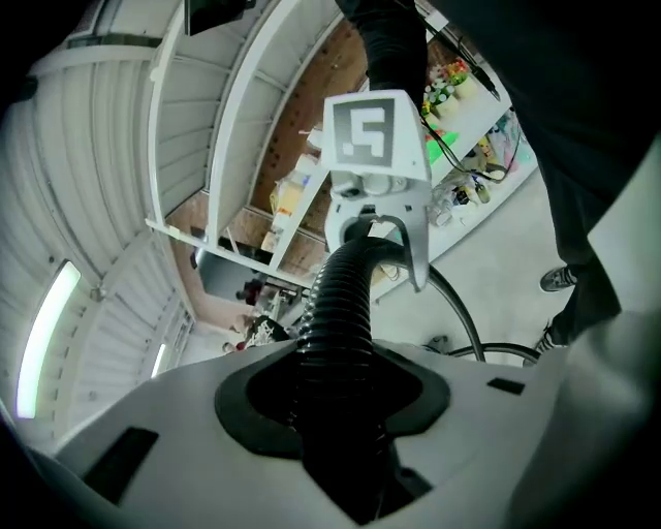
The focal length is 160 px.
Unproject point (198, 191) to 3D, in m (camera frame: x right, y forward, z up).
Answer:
(-1.161, 1.041, 0.628)

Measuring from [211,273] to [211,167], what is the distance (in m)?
1.045

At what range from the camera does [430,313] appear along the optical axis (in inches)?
38.74

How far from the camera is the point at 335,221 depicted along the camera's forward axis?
17.6cm

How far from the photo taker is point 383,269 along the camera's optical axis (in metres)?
1.172

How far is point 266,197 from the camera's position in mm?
1308

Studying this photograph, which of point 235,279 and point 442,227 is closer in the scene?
point 442,227

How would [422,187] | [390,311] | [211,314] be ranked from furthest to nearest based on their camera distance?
[211,314] → [390,311] → [422,187]

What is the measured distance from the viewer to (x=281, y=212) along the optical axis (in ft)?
2.634

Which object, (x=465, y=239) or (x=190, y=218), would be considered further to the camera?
(x=190, y=218)

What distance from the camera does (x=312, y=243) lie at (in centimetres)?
174.2

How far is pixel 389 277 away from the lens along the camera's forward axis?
3.841 feet

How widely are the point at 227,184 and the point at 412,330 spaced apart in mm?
1541

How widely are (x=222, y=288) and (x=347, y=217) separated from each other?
6.731 feet

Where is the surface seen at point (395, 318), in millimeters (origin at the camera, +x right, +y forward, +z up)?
(534, 1236, -470)

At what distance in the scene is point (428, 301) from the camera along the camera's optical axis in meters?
1.035

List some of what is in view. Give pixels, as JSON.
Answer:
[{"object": "hose", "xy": [336, 310]}]

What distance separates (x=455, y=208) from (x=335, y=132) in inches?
42.69
